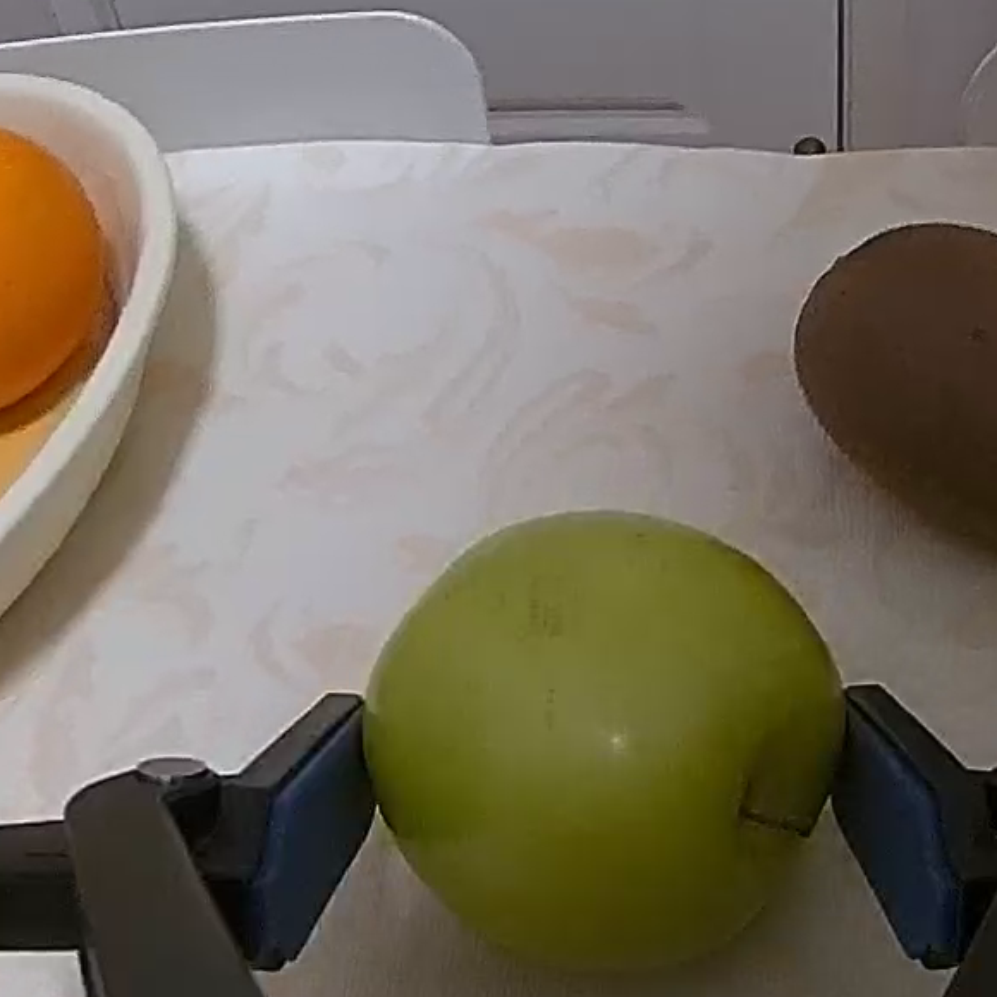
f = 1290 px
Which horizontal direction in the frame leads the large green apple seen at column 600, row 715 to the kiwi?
right
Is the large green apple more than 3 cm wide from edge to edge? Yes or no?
yes
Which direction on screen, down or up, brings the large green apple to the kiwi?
up
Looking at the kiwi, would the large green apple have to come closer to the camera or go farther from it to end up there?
farther
